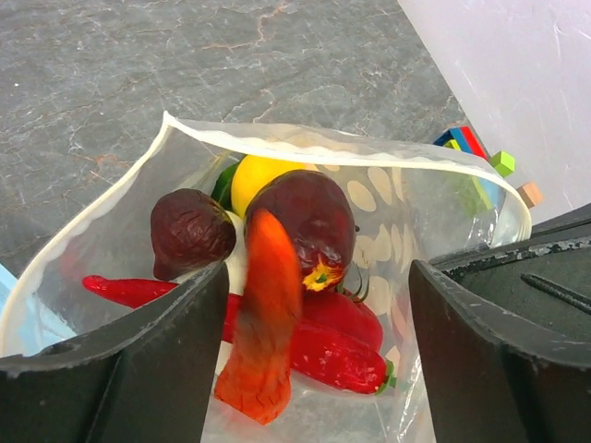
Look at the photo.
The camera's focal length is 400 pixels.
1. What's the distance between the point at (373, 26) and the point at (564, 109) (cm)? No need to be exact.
They're about 28 cm apart.
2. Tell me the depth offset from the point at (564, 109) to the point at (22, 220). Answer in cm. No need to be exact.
Just about -19 cm.
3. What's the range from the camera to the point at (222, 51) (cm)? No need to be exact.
Roughly 43 cm from the viewpoint.
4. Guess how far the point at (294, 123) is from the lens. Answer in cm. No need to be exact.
The camera is 43 cm from the point at (294, 123).
